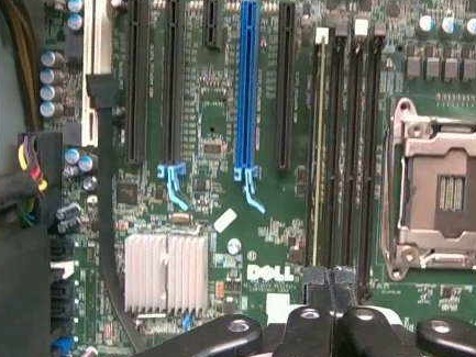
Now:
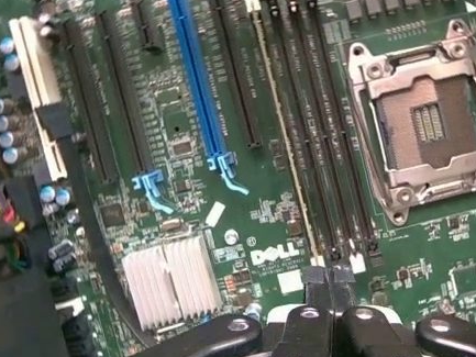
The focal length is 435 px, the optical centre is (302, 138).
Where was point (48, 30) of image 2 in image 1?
[119, 1]
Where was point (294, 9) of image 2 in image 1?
[357, 50]
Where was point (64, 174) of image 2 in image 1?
[94, 142]
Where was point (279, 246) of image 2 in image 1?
[277, 267]
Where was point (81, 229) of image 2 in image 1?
[94, 197]
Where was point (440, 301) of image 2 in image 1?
out of view
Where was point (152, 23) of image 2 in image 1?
[219, 23]
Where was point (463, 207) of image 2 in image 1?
[459, 280]
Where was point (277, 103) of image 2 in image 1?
[315, 133]
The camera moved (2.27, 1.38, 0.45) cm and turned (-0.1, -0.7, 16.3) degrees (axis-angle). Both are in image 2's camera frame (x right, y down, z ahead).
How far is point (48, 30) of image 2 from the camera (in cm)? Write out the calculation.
Match in image 1: (119, 1)
Lens distortion: small
Corrected for the turn = (119, 1) rotated by (0.1, 0.7, -16.3) degrees = (94, 57)
Parallax in x = 94 - 48 = 46 px
Pixels from centre = 94 - 302 = -208 px
Depth = (focal length × move right - pixels from centre × move ahead) / parallax = (435 × 2.27 - (-208) × 0.45) / 46 = (987.45 - (-93.6)) / 46 = 1081.05 / 46 = 23.5 cm
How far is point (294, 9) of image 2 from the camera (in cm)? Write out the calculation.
Match in image 1: (357, 50)
Lens distortion: small
Corrected for the turn = (357, 50) rotated by (0.1, 0.7, -16.3) degrees = (335, 36)
Parallax in x = 335 - 294 = 41 px
Pixels from centre = 335 - 302 = 33 px
Depth = (focal length × move right - pixels from centre × move ahead) / parallax = (435 × 2.27 - 33 × 0.45) / 41 = (987.45 - 14.85) / 41 = 972.6 / 41 = 23.7 cm
